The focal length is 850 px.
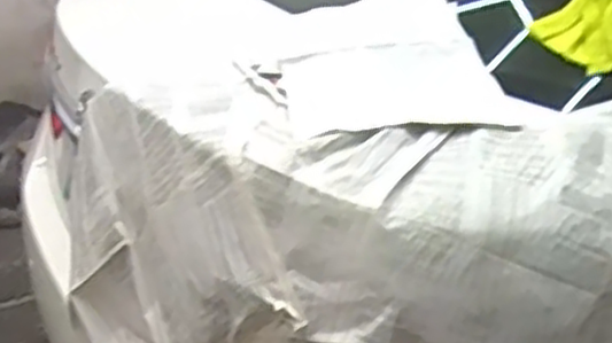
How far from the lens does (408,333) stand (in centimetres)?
98.3

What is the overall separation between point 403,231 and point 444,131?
20.4cm

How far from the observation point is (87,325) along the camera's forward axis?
55.20 inches

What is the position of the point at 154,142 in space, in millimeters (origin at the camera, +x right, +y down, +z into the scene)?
(-223, -42, 1245)

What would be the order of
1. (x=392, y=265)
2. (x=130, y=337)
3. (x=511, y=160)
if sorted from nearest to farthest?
(x=392, y=265)
(x=511, y=160)
(x=130, y=337)

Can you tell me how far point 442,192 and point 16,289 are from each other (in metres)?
1.977

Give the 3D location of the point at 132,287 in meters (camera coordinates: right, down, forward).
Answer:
(-0.276, 0.184, 1.350)

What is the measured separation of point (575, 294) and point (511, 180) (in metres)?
0.153

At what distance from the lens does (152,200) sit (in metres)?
1.253

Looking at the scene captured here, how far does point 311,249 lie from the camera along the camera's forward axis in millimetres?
1034

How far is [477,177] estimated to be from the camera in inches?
41.97

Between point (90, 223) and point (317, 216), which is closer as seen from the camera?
point (317, 216)

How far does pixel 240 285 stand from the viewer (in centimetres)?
108.8

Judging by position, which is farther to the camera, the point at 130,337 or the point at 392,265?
the point at 130,337

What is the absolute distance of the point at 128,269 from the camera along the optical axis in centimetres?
133.3

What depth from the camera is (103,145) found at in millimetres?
1356

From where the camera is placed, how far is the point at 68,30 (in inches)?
79.05

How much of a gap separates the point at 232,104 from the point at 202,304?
11.52 inches

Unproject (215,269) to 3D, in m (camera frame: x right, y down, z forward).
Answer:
(-0.120, 0.129, 1.129)

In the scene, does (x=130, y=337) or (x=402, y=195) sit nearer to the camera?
(x=402, y=195)

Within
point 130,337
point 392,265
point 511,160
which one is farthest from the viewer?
point 130,337

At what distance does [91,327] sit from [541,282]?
0.748 metres

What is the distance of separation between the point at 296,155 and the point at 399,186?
13.8 centimetres
